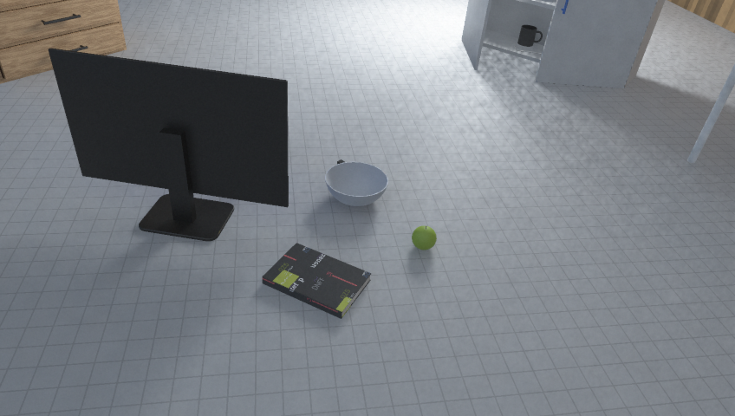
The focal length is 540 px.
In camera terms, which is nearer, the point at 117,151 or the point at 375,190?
the point at 117,151

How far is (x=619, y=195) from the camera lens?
5.855 feet

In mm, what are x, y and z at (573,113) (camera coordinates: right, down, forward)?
(860, -393, 2271)

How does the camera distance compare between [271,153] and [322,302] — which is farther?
[271,153]

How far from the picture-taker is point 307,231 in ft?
4.934

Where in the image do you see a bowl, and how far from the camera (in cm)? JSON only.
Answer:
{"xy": [356, 183], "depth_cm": 169.5}

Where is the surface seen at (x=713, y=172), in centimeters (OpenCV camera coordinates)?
(125.0, -13.0, 196.3)

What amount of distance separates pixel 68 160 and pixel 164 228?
500mm

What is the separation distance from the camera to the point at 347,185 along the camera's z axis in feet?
5.538

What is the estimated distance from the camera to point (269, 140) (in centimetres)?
132.3

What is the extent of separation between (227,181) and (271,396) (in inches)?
22.89

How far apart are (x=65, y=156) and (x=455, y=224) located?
123.1 cm

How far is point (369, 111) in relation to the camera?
7.016 ft

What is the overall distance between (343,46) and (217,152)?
4.964 ft

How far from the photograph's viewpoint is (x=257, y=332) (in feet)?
3.956

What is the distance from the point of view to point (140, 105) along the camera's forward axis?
1.318m

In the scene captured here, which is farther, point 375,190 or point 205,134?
point 375,190

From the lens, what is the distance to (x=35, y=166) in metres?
1.652

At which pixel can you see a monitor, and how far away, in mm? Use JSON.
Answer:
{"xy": [178, 135], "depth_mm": 1322}

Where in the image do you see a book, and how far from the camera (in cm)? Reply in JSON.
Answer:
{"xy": [317, 279], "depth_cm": 132.3}
